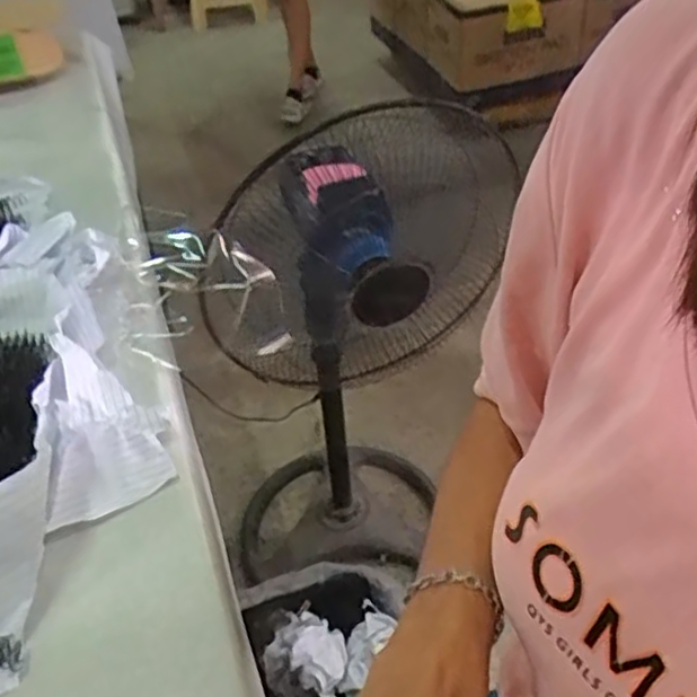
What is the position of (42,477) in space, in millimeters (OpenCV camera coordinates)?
(-169, 71, 410)

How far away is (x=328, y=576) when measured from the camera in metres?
0.95

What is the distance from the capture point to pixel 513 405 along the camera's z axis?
15.04 inches

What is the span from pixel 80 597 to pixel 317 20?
2.17 m

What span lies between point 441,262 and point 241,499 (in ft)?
2.59

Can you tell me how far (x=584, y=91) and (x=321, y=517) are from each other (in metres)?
1.11

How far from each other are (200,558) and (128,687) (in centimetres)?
8.4

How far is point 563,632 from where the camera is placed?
0.928 ft

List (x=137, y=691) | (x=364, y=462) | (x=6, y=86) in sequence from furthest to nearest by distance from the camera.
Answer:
(x=364, y=462), (x=6, y=86), (x=137, y=691)

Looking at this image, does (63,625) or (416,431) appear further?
(416,431)

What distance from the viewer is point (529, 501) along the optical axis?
11.86 inches

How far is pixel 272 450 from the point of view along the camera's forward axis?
1.59m

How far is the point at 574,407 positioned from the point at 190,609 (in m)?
0.25

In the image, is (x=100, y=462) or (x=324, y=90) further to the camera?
(x=324, y=90)

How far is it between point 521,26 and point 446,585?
1958 mm

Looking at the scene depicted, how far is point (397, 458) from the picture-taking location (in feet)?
4.92

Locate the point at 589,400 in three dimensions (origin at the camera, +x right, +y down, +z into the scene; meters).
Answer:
(0.091, 0.020, 0.280)

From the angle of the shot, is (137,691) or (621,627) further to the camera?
(137,691)

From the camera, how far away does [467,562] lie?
1.141ft

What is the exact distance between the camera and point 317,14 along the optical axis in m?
2.28

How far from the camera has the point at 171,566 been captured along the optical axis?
1.422 feet

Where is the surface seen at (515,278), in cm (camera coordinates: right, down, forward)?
(7.8, -3.3, 34.4)

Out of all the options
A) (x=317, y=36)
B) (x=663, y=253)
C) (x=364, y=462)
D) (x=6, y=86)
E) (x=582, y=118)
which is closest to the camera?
(x=663, y=253)
